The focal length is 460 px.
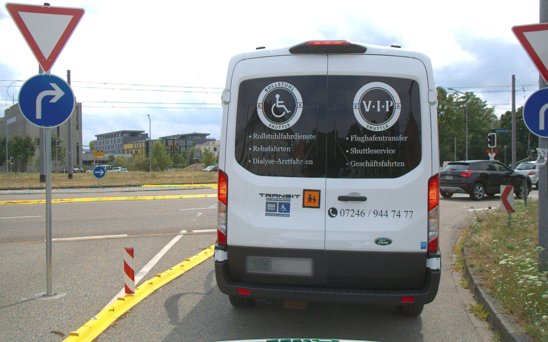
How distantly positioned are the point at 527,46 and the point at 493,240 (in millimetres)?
3431

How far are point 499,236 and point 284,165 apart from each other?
5742mm

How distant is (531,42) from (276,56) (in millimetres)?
3625

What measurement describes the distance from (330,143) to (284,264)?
102 centimetres

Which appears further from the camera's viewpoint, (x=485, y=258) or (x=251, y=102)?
(x=485, y=258)

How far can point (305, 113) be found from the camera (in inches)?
152

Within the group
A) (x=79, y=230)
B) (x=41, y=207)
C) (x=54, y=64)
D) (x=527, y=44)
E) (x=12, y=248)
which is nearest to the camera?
(x=54, y=64)

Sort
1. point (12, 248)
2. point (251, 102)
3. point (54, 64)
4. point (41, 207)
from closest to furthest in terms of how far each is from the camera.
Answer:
point (251, 102) < point (54, 64) < point (12, 248) < point (41, 207)

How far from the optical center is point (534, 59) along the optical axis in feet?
18.9

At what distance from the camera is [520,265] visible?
5401mm

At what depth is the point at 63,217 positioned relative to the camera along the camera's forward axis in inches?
504

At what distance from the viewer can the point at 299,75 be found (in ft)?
12.9

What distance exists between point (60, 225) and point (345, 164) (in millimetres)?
9527

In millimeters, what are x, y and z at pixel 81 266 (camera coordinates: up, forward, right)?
(-1377, 6784, -2906)

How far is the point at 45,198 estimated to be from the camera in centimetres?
1862

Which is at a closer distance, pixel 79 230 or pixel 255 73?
pixel 255 73

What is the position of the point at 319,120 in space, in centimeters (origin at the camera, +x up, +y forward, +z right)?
(38, 383, 34)

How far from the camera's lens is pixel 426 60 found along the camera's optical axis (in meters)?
3.92

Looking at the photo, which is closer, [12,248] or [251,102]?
[251,102]

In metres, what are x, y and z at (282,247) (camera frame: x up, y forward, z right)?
(-0.63, 3.85, 0.04)

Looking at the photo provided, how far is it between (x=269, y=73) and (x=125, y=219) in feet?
30.9

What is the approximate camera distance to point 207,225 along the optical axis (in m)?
11.1

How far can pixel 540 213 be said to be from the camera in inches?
450
